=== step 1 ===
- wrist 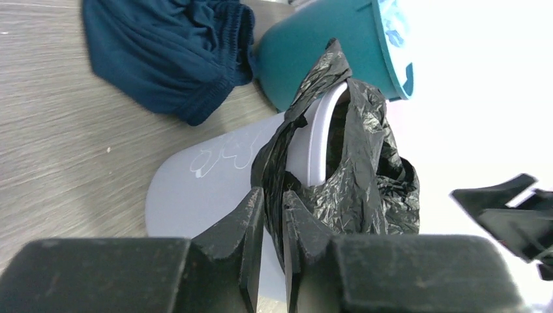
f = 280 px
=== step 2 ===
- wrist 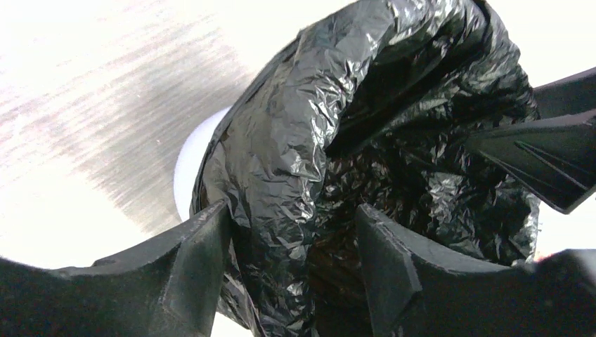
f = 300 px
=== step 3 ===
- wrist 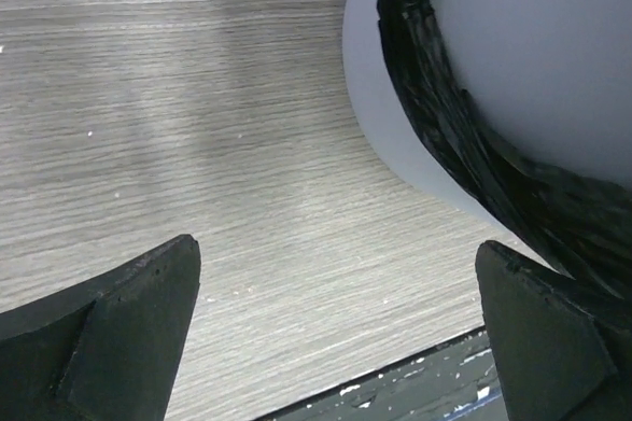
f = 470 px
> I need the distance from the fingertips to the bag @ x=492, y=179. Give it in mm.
52
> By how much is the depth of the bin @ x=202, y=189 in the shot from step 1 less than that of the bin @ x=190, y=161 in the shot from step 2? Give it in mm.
58
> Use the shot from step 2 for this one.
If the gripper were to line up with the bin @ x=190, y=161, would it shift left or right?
left
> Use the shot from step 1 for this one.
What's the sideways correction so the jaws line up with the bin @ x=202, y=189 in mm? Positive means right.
-74
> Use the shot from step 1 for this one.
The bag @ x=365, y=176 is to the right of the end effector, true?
yes
